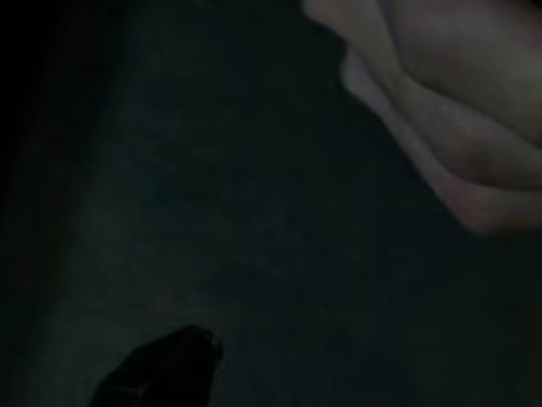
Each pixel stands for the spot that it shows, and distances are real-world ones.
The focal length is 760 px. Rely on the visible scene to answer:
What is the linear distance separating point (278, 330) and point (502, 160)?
405 mm

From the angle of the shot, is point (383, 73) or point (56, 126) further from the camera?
point (56, 126)

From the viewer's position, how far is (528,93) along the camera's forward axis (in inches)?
4.53

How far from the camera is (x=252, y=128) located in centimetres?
54.9

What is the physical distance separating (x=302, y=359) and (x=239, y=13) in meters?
0.253

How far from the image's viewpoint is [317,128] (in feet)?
1.910

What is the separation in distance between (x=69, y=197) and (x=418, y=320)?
29.7cm

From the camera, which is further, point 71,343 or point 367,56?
point 71,343

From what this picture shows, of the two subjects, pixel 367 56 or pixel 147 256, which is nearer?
pixel 367 56

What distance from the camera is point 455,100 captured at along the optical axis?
0.134 m

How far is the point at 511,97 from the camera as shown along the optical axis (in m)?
0.118

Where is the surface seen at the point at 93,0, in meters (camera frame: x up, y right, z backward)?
(0.124, -0.108, -0.496)

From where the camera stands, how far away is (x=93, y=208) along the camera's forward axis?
465 millimetres

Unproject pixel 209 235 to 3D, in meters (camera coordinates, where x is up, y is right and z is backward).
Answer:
(-0.022, -0.040, -0.511)

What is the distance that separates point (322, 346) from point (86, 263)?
7.24 inches

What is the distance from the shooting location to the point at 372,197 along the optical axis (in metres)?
0.603

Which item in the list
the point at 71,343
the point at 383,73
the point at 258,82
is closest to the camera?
the point at 383,73

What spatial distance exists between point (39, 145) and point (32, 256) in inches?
2.53

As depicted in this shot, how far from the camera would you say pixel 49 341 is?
1.420 feet

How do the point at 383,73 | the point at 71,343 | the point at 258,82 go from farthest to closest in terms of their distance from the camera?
1. the point at 258,82
2. the point at 71,343
3. the point at 383,73

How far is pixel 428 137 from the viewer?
149 millimetres

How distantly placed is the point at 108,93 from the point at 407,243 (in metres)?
0.267

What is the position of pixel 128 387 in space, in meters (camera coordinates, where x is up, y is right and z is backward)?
(-0.021, -0.016, -0.088)
